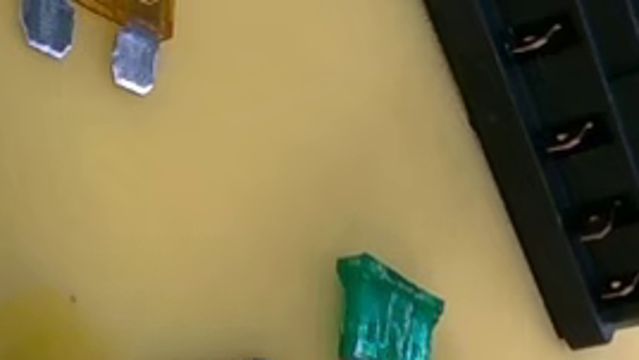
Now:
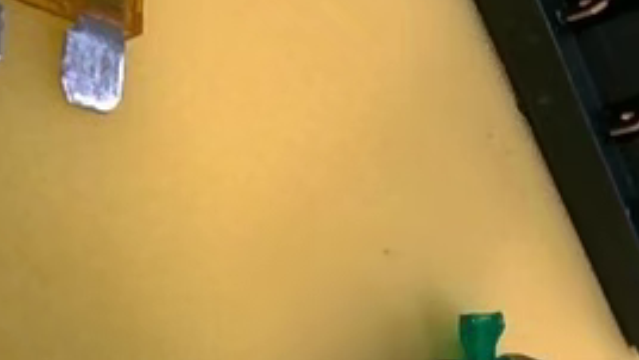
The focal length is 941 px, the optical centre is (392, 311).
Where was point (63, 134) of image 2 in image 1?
[111, 108]
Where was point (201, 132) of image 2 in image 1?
[212, 116]
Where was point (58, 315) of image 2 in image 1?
[104, 239]
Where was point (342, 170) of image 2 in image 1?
[320, 158]
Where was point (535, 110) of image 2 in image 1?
[484, 127]
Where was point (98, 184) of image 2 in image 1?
[136, 147]
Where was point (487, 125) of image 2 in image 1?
[442, 135]
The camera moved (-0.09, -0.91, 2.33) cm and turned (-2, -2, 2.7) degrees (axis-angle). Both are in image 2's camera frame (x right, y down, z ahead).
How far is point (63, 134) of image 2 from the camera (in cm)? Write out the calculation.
Same point in image 1: (111, 108)
Lens distortion: small
With the camera's turn undone = (111, 108) rotated by (2, 2, -2.7) degrees = (134, 88)
Disparity in x = 134 - 63 = 71 px
Pixels from centre = 134 - 392 = -258 px
Depth = (focal length × move right - pixels from centre × move ahead) / disparity = (941 × (-0.09) - (-258) × 2.33) / 71 = (-84.69 - (-601.14)) / 71 = 516.45 / 71 = 7.3 cm
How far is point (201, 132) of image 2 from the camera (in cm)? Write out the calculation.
Same point in image 1: (212, 116)
Lens distortion: small
With the camera's turn undone = (212, 116) rotated by (2, 2, -2.7) degrees = (235, 91)
Disparity in y = 91 - 132 = -41 px
Pixels from centre = 91 - 311 = -220 px
Depth = (focal length × move down - pixels from centre × move ahead) / disparity = (941 × (-0.91) - (-220) × 2.33) / (-41) = (-856.31 - (-512.6)) / (-41) = -343.71 / (-41) = 8.4 cm
